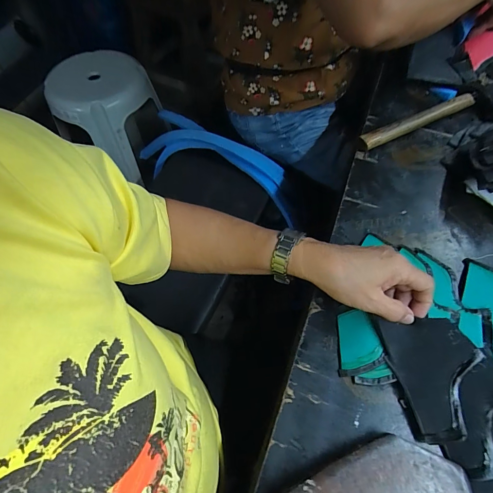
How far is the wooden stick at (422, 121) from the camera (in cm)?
49.6
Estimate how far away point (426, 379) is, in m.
0.302
